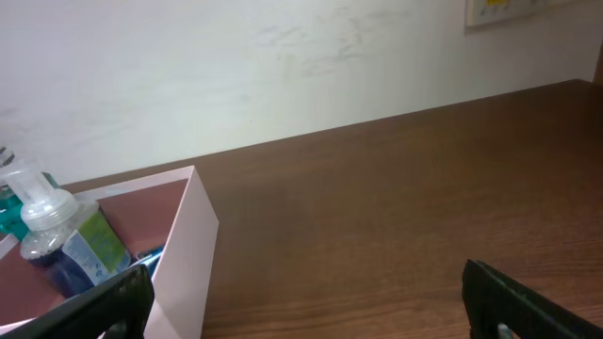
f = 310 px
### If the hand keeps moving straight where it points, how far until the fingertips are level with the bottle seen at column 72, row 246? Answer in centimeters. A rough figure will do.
Estimated 16 centimeters.

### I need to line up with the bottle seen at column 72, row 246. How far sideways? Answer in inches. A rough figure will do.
9 inches to the left to line up with the bottle seen at column 72, row 246.

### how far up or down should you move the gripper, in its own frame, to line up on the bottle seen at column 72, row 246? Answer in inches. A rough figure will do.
In the tool frame, the vertical correction needed to align with the bottle seen at column 72, row 246 is 5 inches down.

